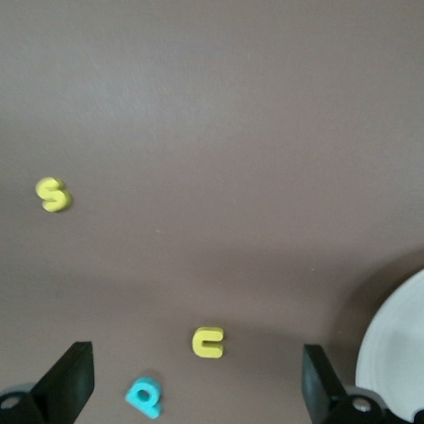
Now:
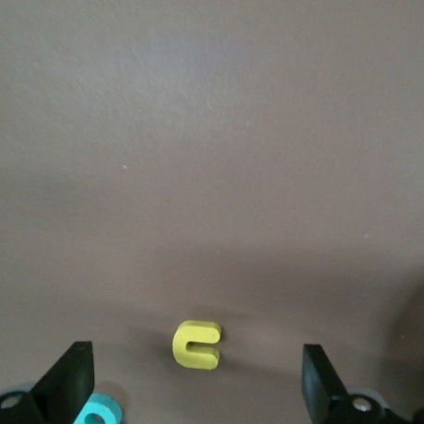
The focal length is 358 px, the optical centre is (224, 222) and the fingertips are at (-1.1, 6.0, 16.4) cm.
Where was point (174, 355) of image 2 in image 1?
[193, 349]
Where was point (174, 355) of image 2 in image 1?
[193, 349]
